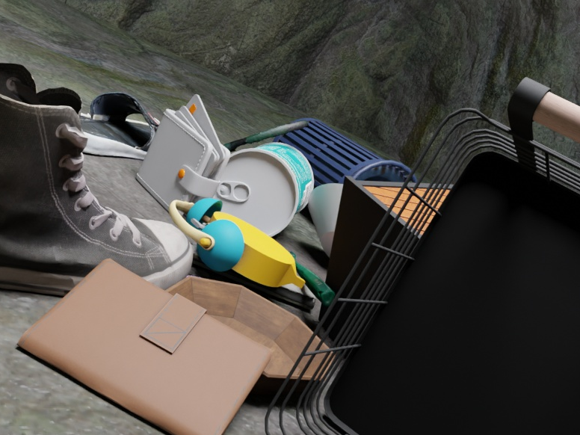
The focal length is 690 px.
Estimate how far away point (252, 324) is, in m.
0.472
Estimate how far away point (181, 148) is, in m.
0.717
